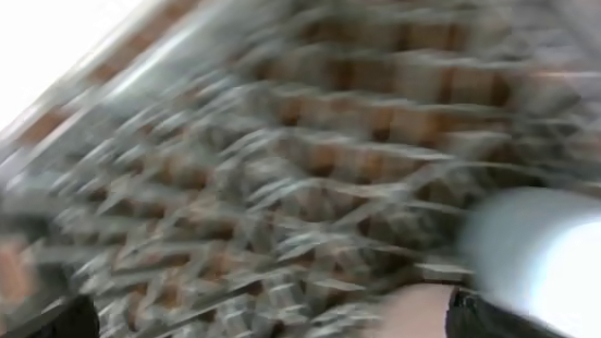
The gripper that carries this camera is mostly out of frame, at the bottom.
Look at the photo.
Work out how far left or right the rack at 247,196 is from the claw. (Unit: centimeters)
1.7 cm left

How far should I advance the hand so its fingertips are level with the rack at 247,196, in centimeters?
21.7 cm

